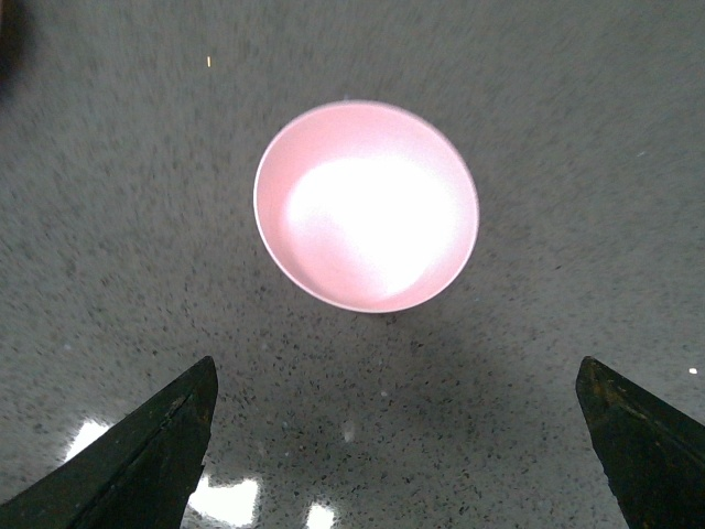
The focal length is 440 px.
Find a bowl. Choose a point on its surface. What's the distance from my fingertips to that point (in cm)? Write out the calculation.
Where the fingertips would meet: pixel (387, 368), depth ≈ 10.0 cm
Bowl: pixel (368, 208), depth ≈ 27.3 cm
Ahead = object depth − fingertip depth = 27.3 − 10.0 = 17.3 cm
Right of the fingertips ≈ 0.2 cm
Down from the fingertips ≈ -6.0 cm
Total distance = √(ahead² + right² + down²) = √(17.3² + 0.2² + (-6.0)²) = 18.3 cm
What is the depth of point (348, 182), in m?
0.273
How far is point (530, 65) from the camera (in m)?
0.337
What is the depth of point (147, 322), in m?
0.235
